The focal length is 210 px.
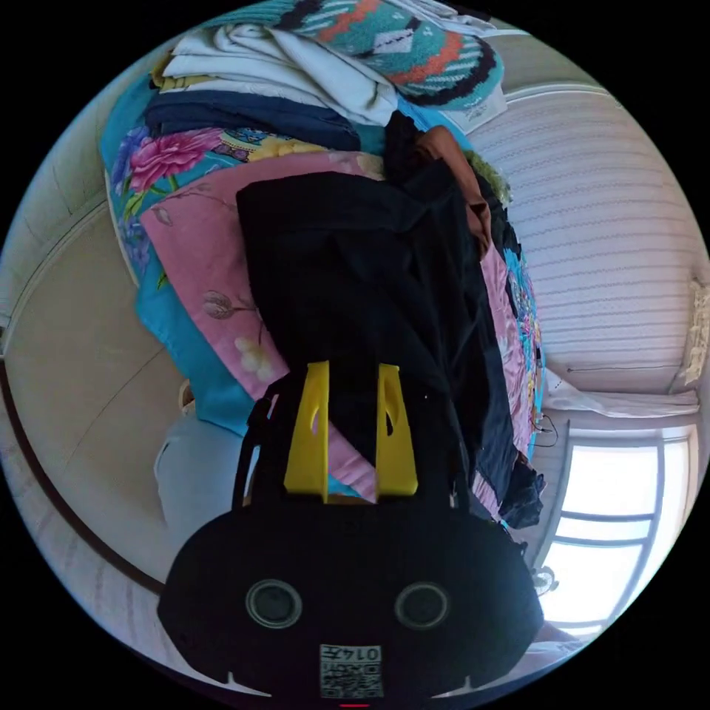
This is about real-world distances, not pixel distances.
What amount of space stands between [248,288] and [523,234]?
2.229 metres

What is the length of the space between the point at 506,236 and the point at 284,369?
1.270 meters

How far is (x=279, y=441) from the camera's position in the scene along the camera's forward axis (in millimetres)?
75

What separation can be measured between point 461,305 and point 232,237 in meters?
0.313

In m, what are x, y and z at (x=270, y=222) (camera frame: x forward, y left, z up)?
(0.136, 0.069, 0.111)

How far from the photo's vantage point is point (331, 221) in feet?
0.515

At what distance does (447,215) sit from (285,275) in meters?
0.291

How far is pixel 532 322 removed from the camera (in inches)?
47.64

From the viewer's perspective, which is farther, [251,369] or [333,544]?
[251,369]

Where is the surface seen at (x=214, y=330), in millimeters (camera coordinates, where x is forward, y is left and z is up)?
(151, 120, 26)

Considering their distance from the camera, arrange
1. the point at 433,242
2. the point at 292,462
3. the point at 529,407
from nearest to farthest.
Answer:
1. the point at 292,462
2. the point at 433,242
3. the point at 529,407

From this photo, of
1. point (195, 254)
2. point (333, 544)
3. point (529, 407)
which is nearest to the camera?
point (333, 544)

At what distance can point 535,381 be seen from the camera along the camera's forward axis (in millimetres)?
1235

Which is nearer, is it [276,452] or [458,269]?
[276,452]

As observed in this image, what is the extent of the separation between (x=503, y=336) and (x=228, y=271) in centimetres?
68.8

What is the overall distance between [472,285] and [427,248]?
154 millimetres

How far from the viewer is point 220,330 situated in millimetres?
153

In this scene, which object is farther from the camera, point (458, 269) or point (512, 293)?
point (512, 293)

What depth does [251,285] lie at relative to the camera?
157mm

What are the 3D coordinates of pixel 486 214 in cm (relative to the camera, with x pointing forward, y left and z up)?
(30.3, -25.5, 29.2)

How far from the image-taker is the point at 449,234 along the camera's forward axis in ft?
0.938

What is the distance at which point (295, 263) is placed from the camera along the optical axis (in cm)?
15.5

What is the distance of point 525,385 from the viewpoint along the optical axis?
2.851 feet
